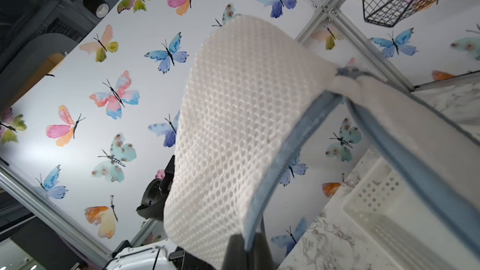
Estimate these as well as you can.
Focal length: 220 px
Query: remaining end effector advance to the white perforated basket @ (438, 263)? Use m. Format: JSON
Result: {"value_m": 0.159}
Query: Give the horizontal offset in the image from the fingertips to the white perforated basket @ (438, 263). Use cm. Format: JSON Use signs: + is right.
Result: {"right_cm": 31.6}
